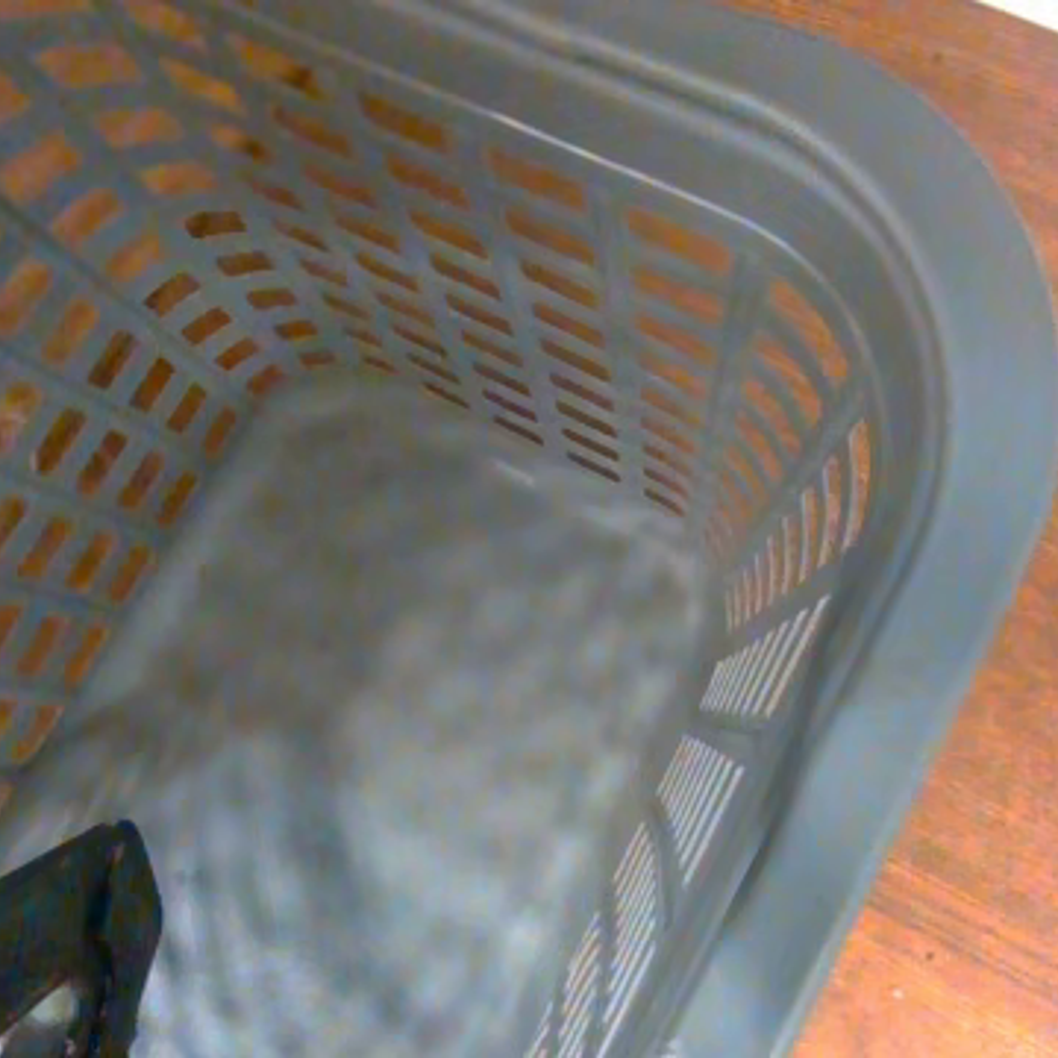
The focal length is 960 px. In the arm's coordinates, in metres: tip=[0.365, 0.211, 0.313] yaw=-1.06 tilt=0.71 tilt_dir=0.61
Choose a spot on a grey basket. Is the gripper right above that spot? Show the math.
Grey basket: at (980, 383)
Where the gripper would land: (694, 797)
Offset right in the picture ~ 0.050 m
Offset up in the picture ~ 0.066 m
Picture right, in the arm's axes = (cos(yaw), sin(yaw)) = (cos(-1.06), sin(-1.06)) = (0.489, -0.872)
Picture up, in the arm's axes = (-sin(yaw), cos(yaw)) = (0.872, 0.489)
Move = offset right * picture right + offset up * picture up = 0.050 * (0.489, -0.872) + 0.066 * (0.872, 0.489) = (0.082, -0.011) m
New position = tip + move = (0.365, 0.211) + (0.082, -0.011) = (0.447, 0.200) m
Length of the move = sqrt(0.082**2 + (-0.011)**2) = 0.083 m
Lined up (within 0.02 m)? 0.083 >= 0.02, so no
